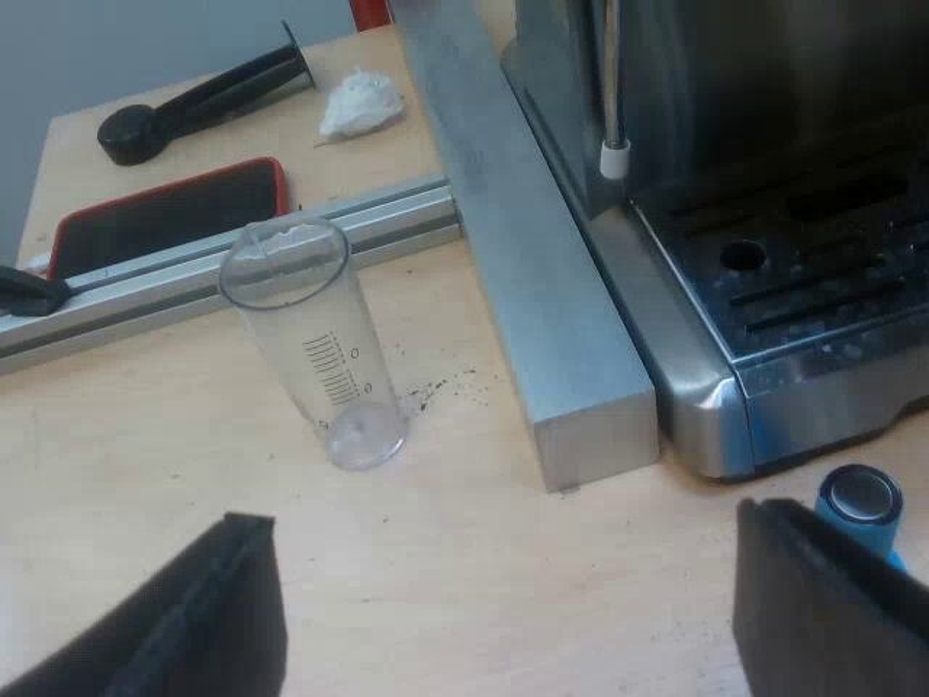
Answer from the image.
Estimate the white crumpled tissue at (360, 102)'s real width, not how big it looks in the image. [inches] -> I'd put it at 2.1 in.
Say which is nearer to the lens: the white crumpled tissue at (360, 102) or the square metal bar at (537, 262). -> Going with the square metal bar.
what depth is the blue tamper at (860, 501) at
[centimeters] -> Close to 28.3 cm.
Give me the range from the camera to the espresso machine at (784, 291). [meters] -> About 0.364 m from the camera.
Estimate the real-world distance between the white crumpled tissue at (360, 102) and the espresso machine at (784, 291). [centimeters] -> Roughly 34.0 cm.
